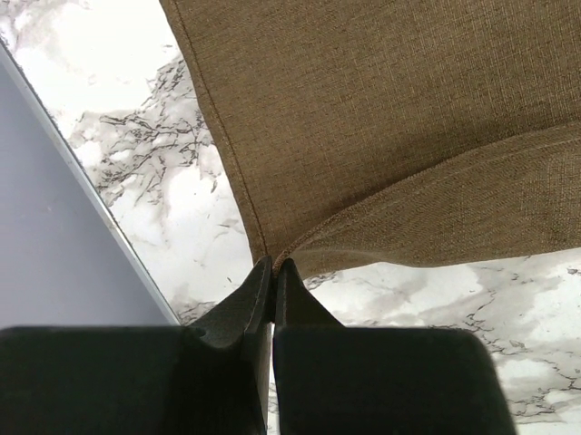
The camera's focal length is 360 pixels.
**how far away is the point at (446, 203) from the point at (351, 208)
Options: 11 mm | 23 mm | 51 mm**
51 mm

**I want to know how far the point at (204, 233) is from the camera.
Options: 251 mm | 449 mm**
251 mm

**Tell me the distance from the viewpoint to the point at (351, 208).
Options: 206 mm | 1672 mm | 414 mm | 832 mm**
206 mm

**the point at (217, 228) or the point at (446, 203) nearer to camera
Options: the point at (217, 228) | the point at (446, 203)**
the point at (446, 203)

**Quick one: depth of the point at (69, 249)?
Options: 834 mm | 277 mm | 481 mm | 159 mm**
277 mm

**Camera-wise, the point at (219, 297) or the point at (517, 143), which is closer?
Options: the point at (219, 297) | the point at (517, 143)**
the point at (517, 143)

